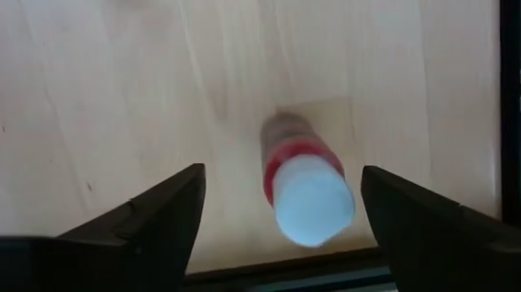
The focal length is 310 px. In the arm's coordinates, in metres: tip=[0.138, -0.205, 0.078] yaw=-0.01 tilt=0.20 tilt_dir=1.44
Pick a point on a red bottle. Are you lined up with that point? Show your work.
Red bottle: at (304, 187)
Where the gripper would land: (282, 177)
Offset right in the picture ≈ 0.006 m
Offset up in the picture ≈ 0.000 m
Picture right, in the arm's axes = (cos(yaw), sin(yaw)) = (cos(-0.01), sin(-0.01)) = (1.000, -0.010)
Picture up, in the arm's axes = (-sin(yaw), cos(yaw)) = (0.010, 1.000)
Move = offset right × picture right + offset up × picture up = 0.006 × (1.000, -0.010) + 0.000 × (0.010, 1.000) = (0.006, 0.000) m
New position = tip + move = (0.138, -0.205) + (0.006, 0.000) = (0.144, -0.205) m
Length of the move = √(0.006² + 0.000²) = 0.006 m
Lined up (within 0.02 m)? 0.006 < 0.02, so yes
